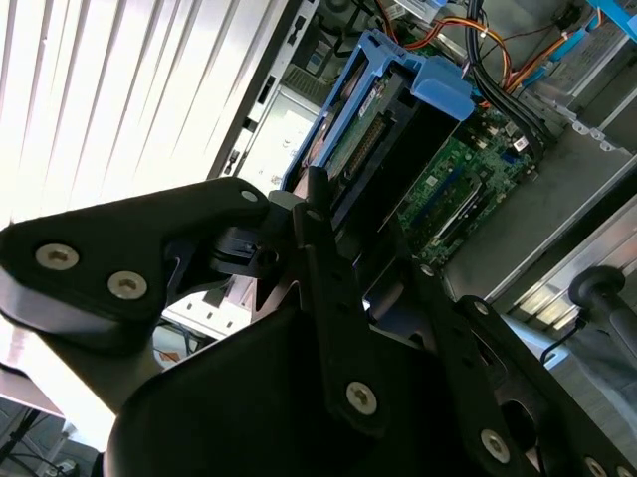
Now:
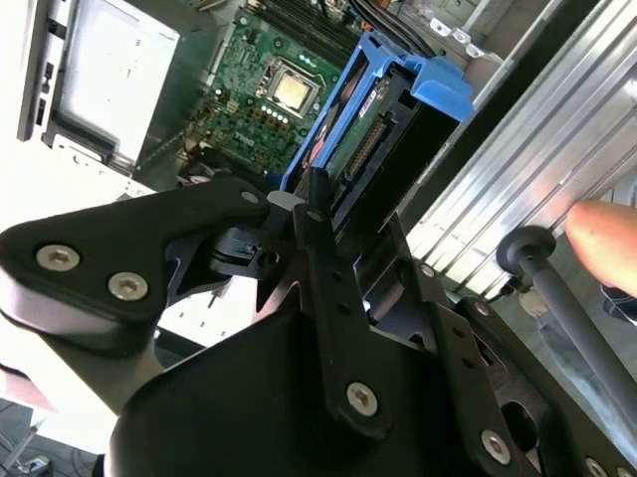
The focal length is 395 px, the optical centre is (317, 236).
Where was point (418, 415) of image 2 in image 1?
on the gripper
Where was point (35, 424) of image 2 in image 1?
[66, 430]
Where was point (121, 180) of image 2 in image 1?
hidden
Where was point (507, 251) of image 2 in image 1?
[579, 288]
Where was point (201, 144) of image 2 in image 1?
hidden
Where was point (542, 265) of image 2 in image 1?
[615, 301]
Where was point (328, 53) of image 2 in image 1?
hidden
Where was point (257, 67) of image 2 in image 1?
hidden
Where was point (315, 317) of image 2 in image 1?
on the gripper
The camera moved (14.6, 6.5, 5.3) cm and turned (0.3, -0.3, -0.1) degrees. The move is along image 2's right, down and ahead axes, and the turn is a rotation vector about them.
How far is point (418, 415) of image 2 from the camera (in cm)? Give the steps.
Match in image 1: it moves with the camera, so can't triangulate
Depth by eye: about 7.5 cm
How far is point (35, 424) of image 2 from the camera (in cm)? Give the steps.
Match in image 1: (66, 430)
Lens distortion: small
Without the rotation = (66, 430) rotated by (-0.3, 0.3, 0.1) degrees = (68, 431)
Shift in x = 68 - 35 = 33 px
Pixels from centre = 68 - 317 = -249 px
Depth = (focal length * move right - pixels from centre * move ahead) / shift = (395 * 14.6 - (-249) * 5.3) / 33 = (5767 - (-1319.7)) / 33 = 7086.7 / 33 = 214.7 cm
